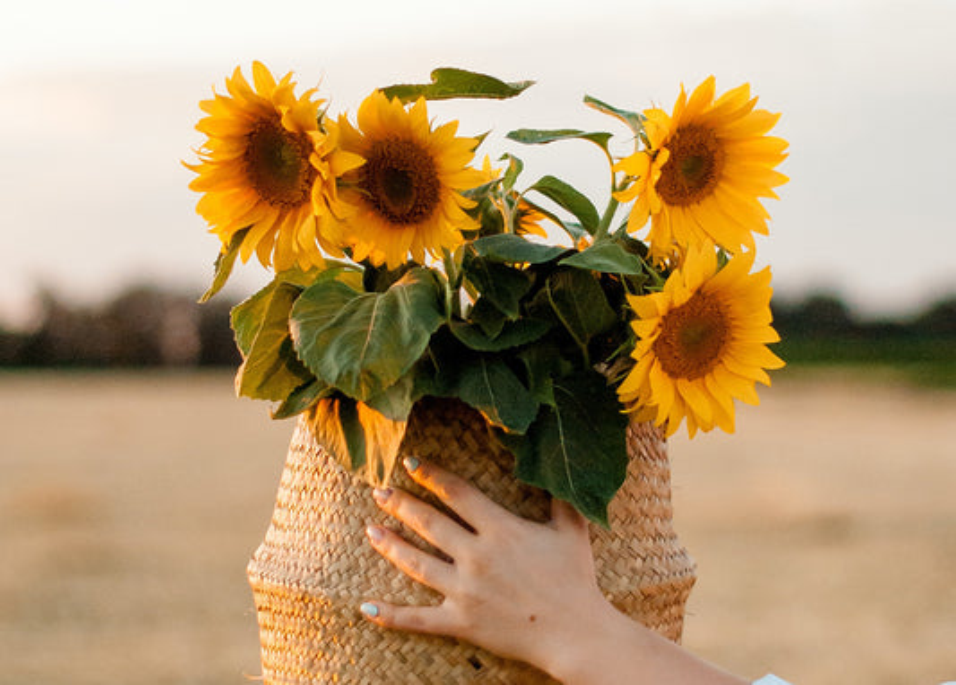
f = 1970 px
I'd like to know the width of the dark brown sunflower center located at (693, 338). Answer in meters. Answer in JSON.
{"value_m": 0.06}
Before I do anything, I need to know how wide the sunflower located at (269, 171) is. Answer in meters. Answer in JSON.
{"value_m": 0.14}
